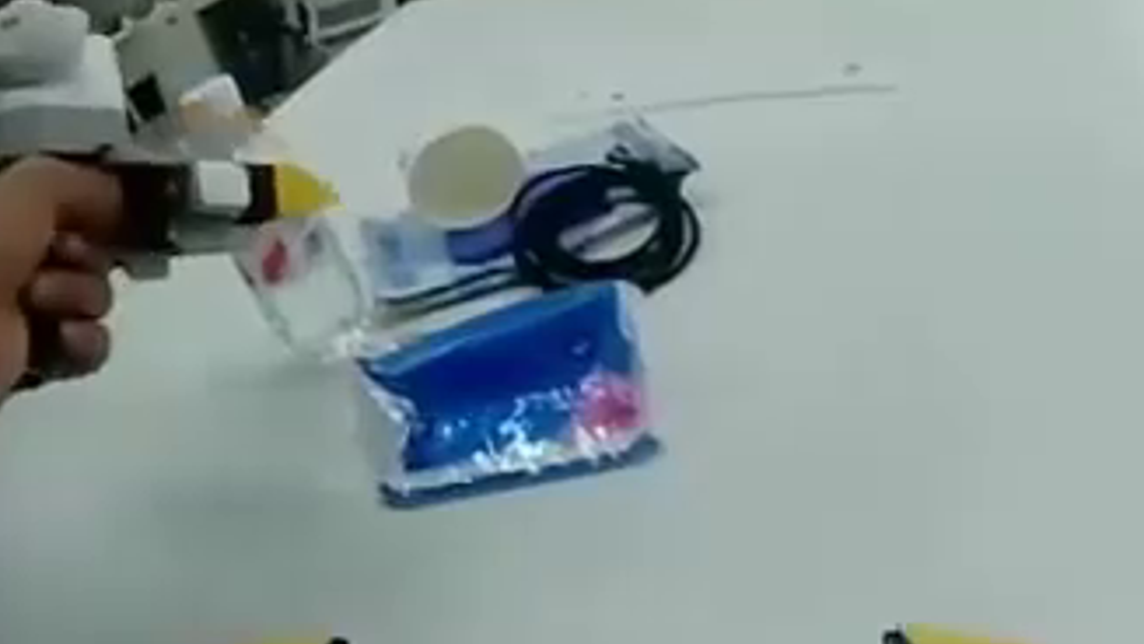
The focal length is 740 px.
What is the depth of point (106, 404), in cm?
45.4
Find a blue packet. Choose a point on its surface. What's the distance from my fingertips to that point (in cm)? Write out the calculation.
Where the fingertips would meet: pixel (673, 634), depth ~ 12.8 cm
Blue packet: pixel (509, 397), depth ~ 34.0 cm
Ahead = object depth - fingertip depth = 34.0 - 12.8 = 21.2 cm
Right of the fingertips ~ -5.9 cm
Down from the fingertips ~ -2.5 cm
Straight-line distance = sqrt(ahead**2 + right**2 + down**2) = sqrt(21.2**2 + (-5.9)**2 + (-2.5)**2) = 22.1 cm
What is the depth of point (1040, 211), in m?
0.37
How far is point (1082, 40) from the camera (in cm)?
53.4
